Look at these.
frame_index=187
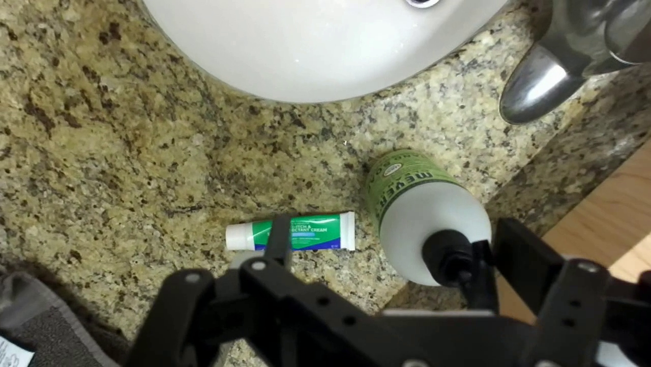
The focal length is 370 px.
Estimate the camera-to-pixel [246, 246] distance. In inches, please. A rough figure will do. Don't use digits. thirteen inches
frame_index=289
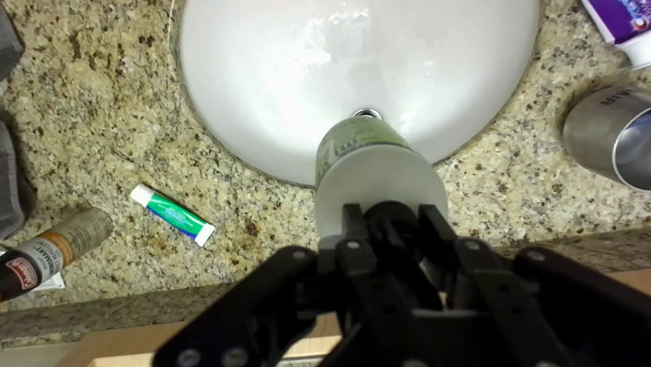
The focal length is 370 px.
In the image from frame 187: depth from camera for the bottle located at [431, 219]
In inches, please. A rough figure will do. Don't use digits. eight inches
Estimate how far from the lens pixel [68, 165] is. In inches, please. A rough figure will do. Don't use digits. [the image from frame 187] thirteen inches
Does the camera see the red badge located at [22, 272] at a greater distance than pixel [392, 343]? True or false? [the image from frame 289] true
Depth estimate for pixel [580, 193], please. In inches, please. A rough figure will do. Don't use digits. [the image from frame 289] seventeen inches
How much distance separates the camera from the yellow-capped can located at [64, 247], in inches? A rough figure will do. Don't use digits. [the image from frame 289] eighteen inches
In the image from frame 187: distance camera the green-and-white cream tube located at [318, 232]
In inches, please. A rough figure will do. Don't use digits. thirteen inches
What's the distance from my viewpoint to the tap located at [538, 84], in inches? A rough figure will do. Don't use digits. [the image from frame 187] twelve inches
